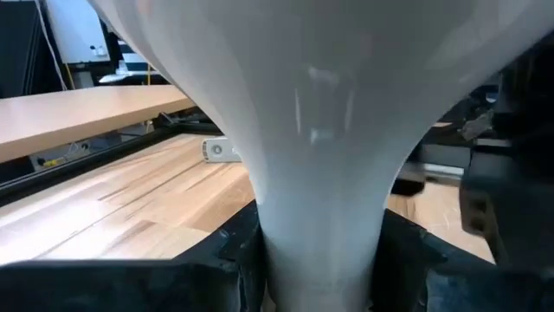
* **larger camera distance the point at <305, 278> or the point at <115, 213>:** the point at <115, 213>
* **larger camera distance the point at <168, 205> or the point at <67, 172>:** the point at <67, 172>
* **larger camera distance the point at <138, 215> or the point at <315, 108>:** the point at <138, 215>
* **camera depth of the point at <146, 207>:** 28.3 centimetres
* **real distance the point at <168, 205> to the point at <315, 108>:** 26.4 centimetres
